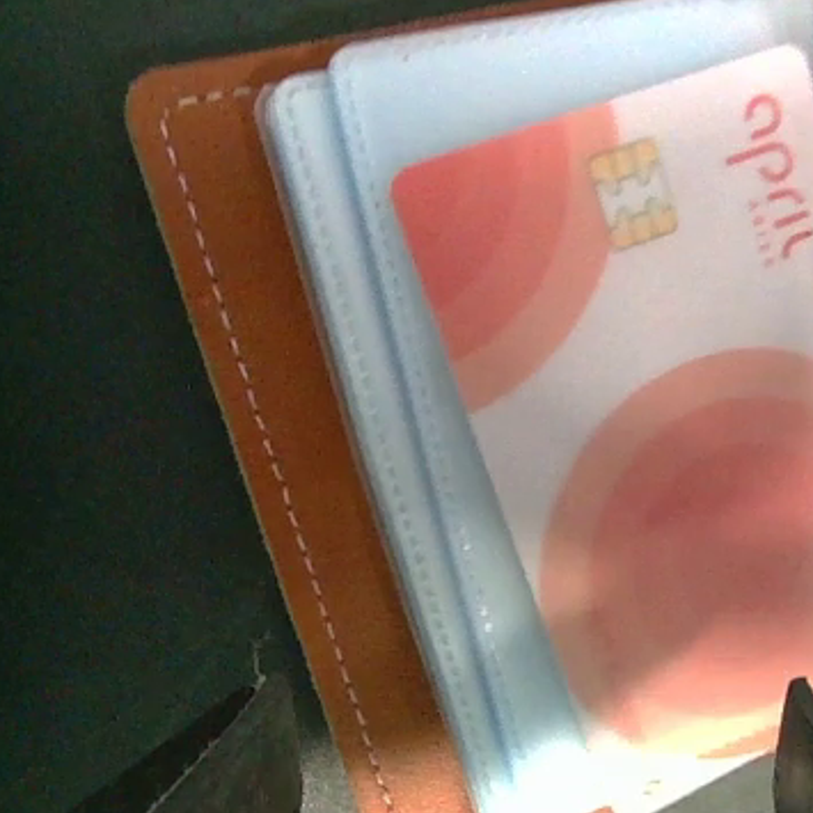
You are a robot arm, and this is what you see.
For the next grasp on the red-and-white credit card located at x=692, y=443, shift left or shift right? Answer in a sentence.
Aligning the TCP with the red-and-white credit card located at x=692, y=443 requires a shift to the right.
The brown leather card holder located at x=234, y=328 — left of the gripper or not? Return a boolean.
true
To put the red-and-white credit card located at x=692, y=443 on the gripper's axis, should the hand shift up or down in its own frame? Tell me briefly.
It's up in the gripper's frame.
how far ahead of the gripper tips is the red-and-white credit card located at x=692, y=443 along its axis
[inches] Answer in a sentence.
Measured along the approach axis, the fingertips are short of the red-and-white credit card located at x=692, y=443 by 1.0 in.
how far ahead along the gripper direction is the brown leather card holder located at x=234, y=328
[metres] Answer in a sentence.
Moving straight along its axis, the tool tip reaches the level of the brown leather card holder located at x=234, y=328 after 0.023 m.
